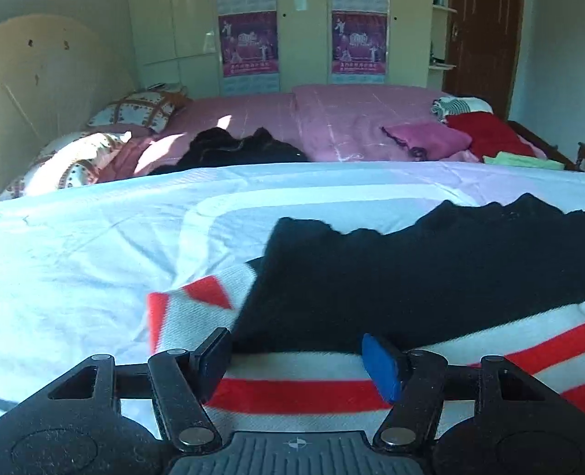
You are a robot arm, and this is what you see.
1. What is the distance between the camera and pixel (93, 304)?
[1] 13.5 centimetres [2] 30.2 centimetres [3] 45.2 centimetres [4] 20.2 centimetres
[4] 20.2 centimetres
2. Please report the distance between the lens and pixel (558, 380).
[1] 11.6 centimetres [2] 22.6 centimetres [3] 44.2 centimetres [4] 86.4 centimetres
[1] 11.6 centimetres
3. What is the distance between the camera and pixel (260, 55)?
[1] 297.2 centimetres [2] 149.9 centimetres [3] 211.1 centimetres [4] 418.5 centimetres
[3] 211.1 centimetres
4. Seen from the camera, which is farther off, pixel (558, 248) or pixel (425, 178)?
[1] pixel (425, 178) [2] pixel (558, 248)
[1] pixel (425, 178)
5. What's the range from the camera to pixel (157, 252)?
[1] 24.2 centimetres [2] 9.1 centimetres [3] 14.8 centimetres
[1] 24.2 centimetres
6. What is the depth value of pixel (428, 145)?
[1] 95.6 centimetres [2] 43.6 centimetres
[1] 95.6 centimetres
7. I want to know how far pixel (558, 248) is from pixel (93, 304).
[1] 33.9 centimetres [2] 72.2 centimetres
[1] 33.9 centimetres
